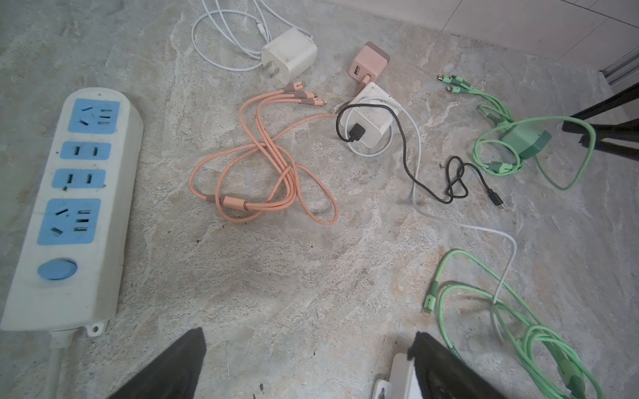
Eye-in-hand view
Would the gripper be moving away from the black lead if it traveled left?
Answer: Yes
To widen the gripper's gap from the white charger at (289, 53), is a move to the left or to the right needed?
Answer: Right
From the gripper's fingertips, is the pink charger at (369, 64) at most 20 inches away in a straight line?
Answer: Yes
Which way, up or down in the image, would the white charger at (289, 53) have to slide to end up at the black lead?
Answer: Down
